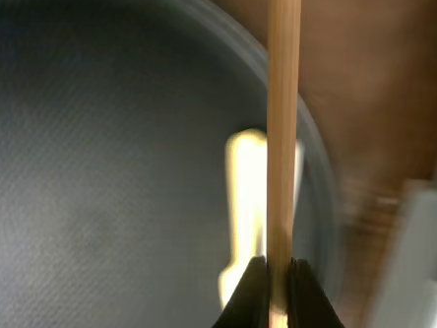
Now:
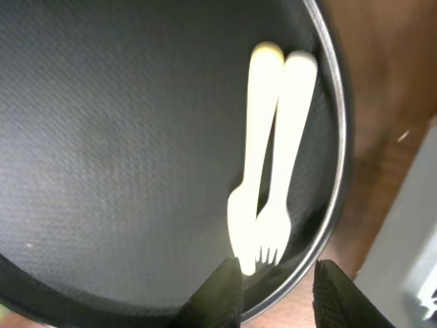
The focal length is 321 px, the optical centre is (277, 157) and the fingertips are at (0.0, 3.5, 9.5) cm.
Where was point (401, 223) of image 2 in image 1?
[400, 286]
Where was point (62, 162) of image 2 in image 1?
[51, 255]
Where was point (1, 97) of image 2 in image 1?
out of view
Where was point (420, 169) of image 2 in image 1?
[411, 236]
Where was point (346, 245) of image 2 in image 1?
[347, 311]
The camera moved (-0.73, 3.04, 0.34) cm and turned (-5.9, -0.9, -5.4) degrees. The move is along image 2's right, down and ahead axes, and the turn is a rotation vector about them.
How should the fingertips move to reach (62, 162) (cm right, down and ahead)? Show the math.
In image 1: (51, 255)
Lens distortion: small
Without the rotation = (51, 255) rotated by (5.9, 0.9, 5.4) degrees = (57, 199)
Disparity in y = 199 - 162 = 37 px
Pixels from centre = 199 - 157 = 42 px
Depth = (focal length * move down - pixels from centre * move ahead) / disparity = (321 * 3.04 - 42 * 0.34) / 37 = (975.84 - 14.28) / 37 = 961.56 / 37 = 26.0 cm
Right of the camera: about -17.7 cm
Down from the camera: about 0.4 cm
Offset = (right, down, depth) - fingertips = (-17.7, 0.4, 26.0) - (0.0, 3.5, 9.5) = (-17.7, -3.1, 16.5) cm
If I closed now, would that point be between the fingertips? no
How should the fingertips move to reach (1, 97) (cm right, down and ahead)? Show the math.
In image 1: out of view, so can't triangulate
Estimated depth: about 23.9 cm
Right of the camera: about -20.9 cm
Down from the camera: about -4.6 cm
Offset = (right, down, depth) - fingertips = (-20.9, -4.6, 23.9) - (0.0, 3.5, 9.5) = (-20.9, -8.1, 14.4) cm
If I closed now, would that point be between the fingertips? no
